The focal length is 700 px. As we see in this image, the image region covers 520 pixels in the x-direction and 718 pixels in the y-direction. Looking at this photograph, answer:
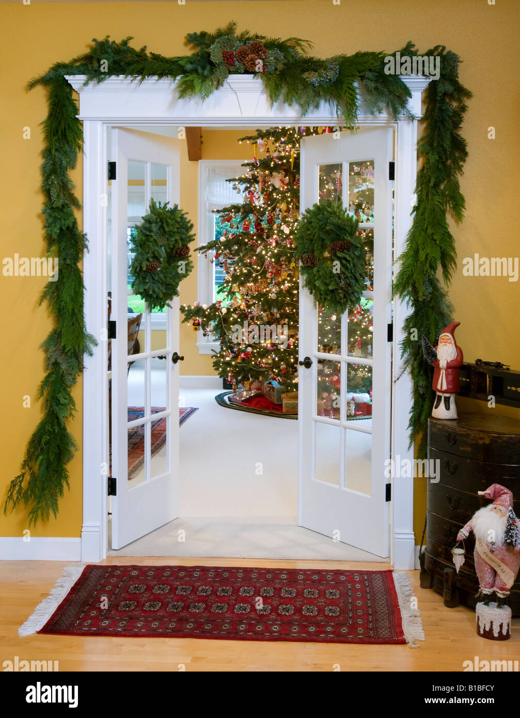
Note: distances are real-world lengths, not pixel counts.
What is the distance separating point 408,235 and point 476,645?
1.90m

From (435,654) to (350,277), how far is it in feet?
6.02

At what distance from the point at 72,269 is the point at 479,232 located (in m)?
2.06

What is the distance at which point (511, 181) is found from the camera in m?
3.47

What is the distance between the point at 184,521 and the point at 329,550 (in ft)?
3.19

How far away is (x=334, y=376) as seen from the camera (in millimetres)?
3895

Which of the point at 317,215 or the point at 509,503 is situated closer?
the point at 509,503

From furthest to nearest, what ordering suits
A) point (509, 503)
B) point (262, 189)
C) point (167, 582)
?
point (262, 189)
point (167, 582)
point (509, 503)

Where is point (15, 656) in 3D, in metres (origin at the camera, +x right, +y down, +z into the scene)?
(-0.94, 1.15, 2.69)

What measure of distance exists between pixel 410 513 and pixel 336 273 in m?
1.31

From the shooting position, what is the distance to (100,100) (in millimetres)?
3459

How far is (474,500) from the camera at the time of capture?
3037 mm

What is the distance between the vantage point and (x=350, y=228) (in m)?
3.65

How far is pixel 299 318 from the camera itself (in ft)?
13.1

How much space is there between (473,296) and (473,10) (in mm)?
1401

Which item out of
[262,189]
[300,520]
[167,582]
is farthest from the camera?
[262,189]

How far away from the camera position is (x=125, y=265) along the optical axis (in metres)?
3.73

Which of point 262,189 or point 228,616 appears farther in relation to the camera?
point 262,189

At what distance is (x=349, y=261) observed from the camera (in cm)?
364

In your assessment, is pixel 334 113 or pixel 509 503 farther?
pixel 334 113

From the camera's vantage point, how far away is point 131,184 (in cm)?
382

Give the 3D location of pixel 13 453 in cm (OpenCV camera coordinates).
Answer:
(-131, 50, 369)

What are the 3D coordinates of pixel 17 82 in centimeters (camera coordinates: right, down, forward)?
(-123, -140, 352)
